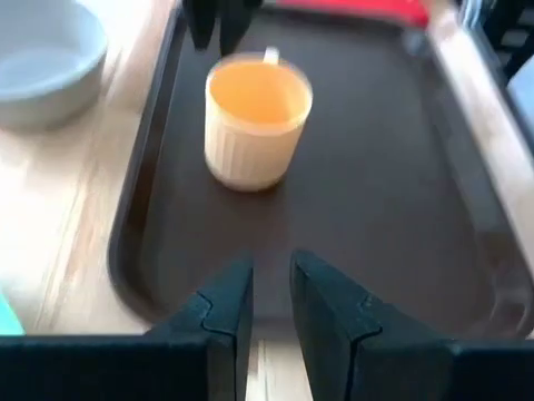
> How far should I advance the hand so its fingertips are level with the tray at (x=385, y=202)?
24.1 cm.
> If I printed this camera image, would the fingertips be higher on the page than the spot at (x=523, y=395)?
Yes.
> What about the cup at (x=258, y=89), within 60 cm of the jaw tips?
Yes.
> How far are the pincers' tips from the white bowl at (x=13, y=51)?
44.2 cm.
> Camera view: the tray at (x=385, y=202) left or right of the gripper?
Right.
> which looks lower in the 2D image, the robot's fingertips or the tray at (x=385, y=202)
The robot's fingertips.
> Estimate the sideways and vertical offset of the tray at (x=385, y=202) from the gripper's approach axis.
Right 13.1 cm, down 6.6 cm.
